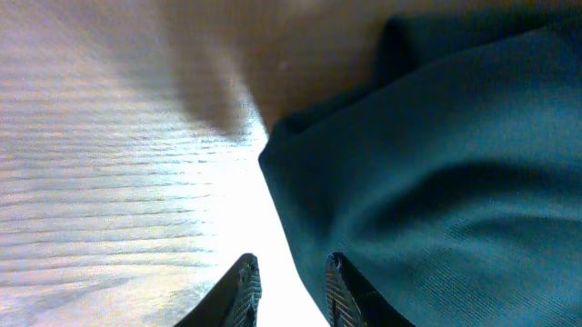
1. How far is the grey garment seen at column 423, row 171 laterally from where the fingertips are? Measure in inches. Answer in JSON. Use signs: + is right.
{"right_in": 1.7}
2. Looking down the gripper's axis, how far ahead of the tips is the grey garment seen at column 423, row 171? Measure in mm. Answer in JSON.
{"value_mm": 15}
